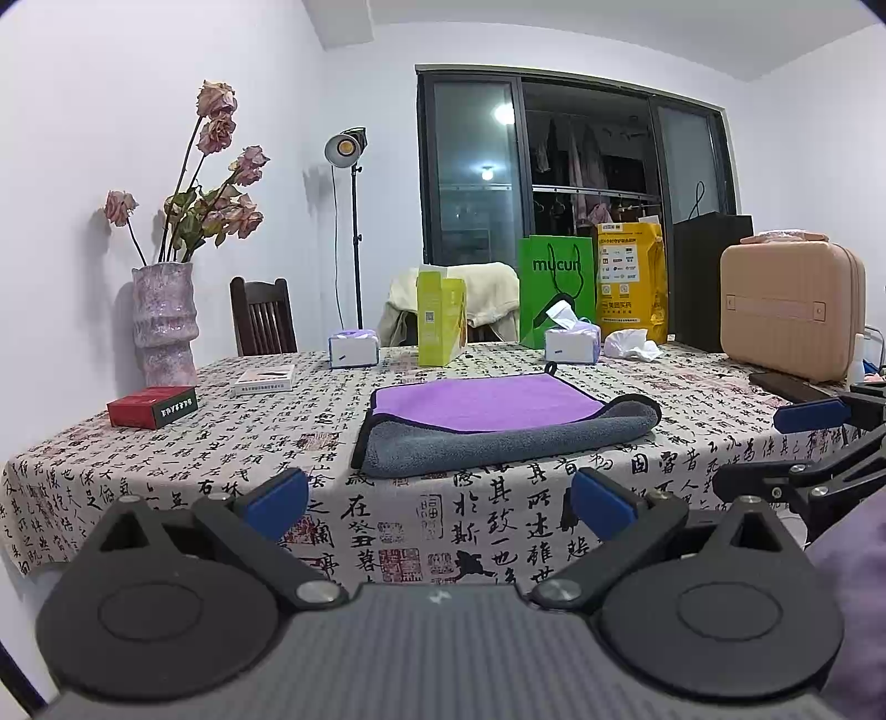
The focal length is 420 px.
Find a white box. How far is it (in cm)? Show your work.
Pixel: (349, 351)
Edges: (329, 351), (379, 348)
Apparent size = √((379 − 329)² + (351 − 348)²) = 50 px
Actual size ≈ 10.4 cm
Distance from the camera = focal length × actual size ÷ apparent size = 420 × 10.4 ÷ 50 = 87.4 cm
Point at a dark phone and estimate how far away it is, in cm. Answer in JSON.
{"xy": [792, 388], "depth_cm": 45.3}
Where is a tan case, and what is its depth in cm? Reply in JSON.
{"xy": [792, 301], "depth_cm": 51.4}
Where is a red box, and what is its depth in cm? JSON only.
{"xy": [152, 409], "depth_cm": 45.7}
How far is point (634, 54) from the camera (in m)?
2.163
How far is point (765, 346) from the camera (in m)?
0.597
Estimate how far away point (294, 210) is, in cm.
179.1
